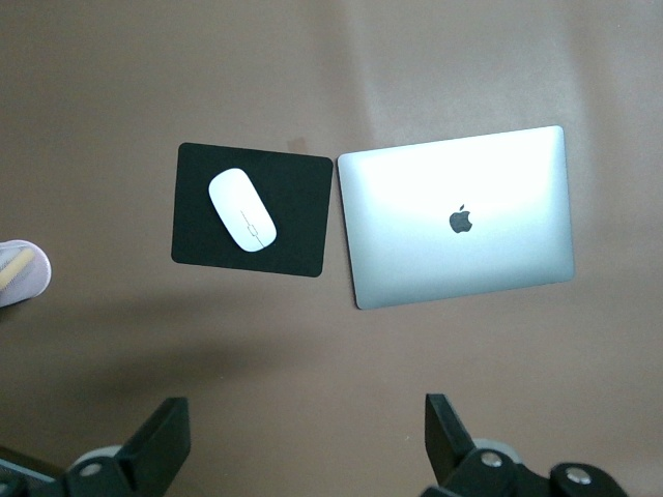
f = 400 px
How far away from the viewer does the point at (x=463, y=284) sit? A rough figure will do. Reply in plain English. Answer: Relative to the camera, the point at (x=463, y=284) sits at a depth of 0.55 m.
So how far is the point at (x=368, y=266) from the point at (x=463, y=284)? A rough figure will do. Reply in plain English. Answer: The straight-line distance between the point at (x=368, y=266) and the point at (x=463, y=284) is 0.13 m.
If I drew a straight line from the point at (x=597, y=47) to the point at (x=212, y=37), how long would it be? A rough figure will do. Reply in plain English. Answer: A straight line from the point at (x=597, y=47) to the point at (x=212, y=37) would be 0.50 m long.
At what distance from the camera does the point at (x=565, y=98) appear? A rough figure will do. Reply in plain English. Answer: The camera is separated from the point at (x=565, y=98) by 0.53 m.
